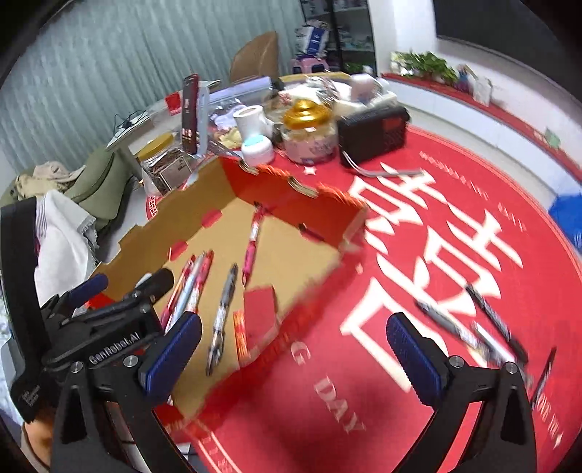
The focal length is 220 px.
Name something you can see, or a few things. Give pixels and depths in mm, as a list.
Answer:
- black radio (375, 131): 332 mm
- red tablecloth (364, 382): 180 mm
- white paper roll (251, 118): 392 mm

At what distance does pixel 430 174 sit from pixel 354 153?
0.144 meters

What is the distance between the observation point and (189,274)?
0.290 m

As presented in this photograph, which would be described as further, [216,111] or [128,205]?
[128,205]

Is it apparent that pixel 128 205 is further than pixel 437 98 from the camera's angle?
Yes

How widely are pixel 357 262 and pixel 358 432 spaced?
182 mm

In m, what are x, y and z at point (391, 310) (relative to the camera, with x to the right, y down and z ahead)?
(0.105, 0.066, 0.217)

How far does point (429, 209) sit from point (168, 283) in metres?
0.337

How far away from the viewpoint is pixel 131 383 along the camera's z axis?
5.2 centimetres

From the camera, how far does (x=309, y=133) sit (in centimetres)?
35.0

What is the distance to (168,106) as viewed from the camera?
448mm

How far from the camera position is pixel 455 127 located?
1.128 metres

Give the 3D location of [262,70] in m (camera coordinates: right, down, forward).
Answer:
(-0.209, -1.233, 1.173)

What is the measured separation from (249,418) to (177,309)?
0.530 feet

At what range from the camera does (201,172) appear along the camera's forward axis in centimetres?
30.5

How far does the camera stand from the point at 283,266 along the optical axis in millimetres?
276

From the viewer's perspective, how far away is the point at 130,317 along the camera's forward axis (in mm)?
91

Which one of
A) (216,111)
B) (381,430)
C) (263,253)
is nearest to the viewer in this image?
(381,430)
